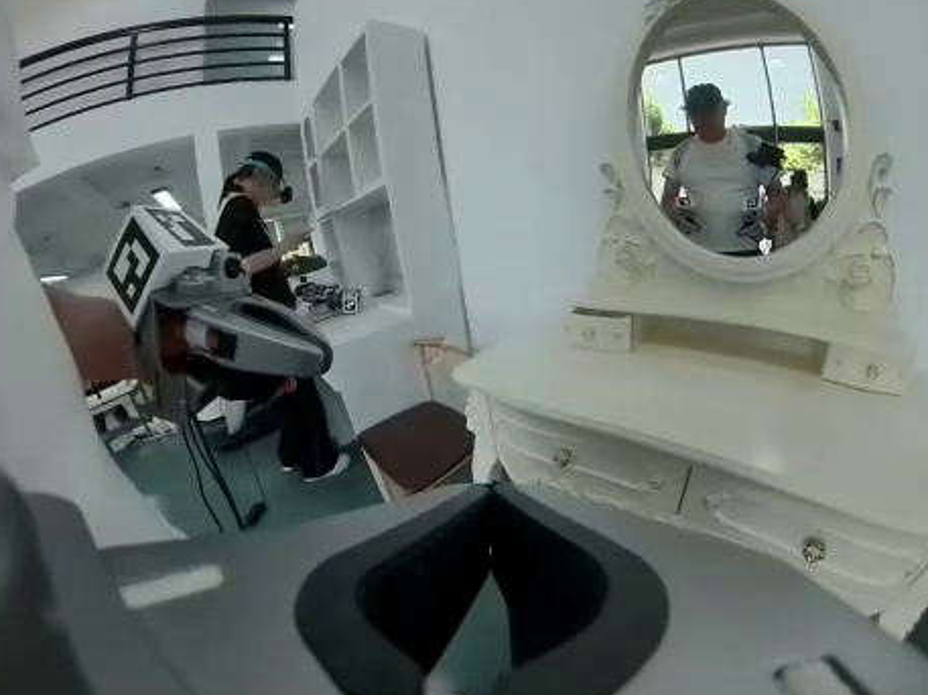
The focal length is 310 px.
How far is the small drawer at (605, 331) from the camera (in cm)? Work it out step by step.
True size ≈ 16.2 cm
Edges: (564, 326), (635, 336)
Apparent size = √((635 - 564)² + (336 - 326)²) = 72 px
Distance = focal length × true size / apparent size = 310 × 16.2 / 72 = 69.8 cm
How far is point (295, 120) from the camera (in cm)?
225.4
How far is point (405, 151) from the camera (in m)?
1.019
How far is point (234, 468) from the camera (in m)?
1.470
